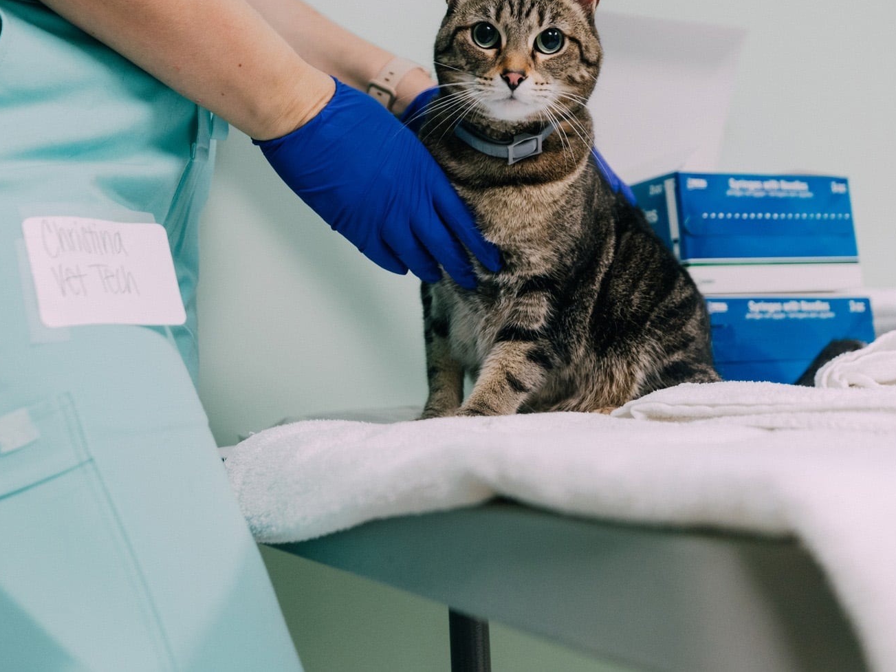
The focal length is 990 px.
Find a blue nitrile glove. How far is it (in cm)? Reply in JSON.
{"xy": [379, 190], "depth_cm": 74.0}
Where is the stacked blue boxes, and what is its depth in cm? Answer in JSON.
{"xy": [766, 265], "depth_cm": 98.3}
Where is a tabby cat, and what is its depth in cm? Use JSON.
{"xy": [542, 209], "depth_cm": 81.8}
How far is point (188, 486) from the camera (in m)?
0.488
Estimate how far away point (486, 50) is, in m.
0.851
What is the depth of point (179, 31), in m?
0.560
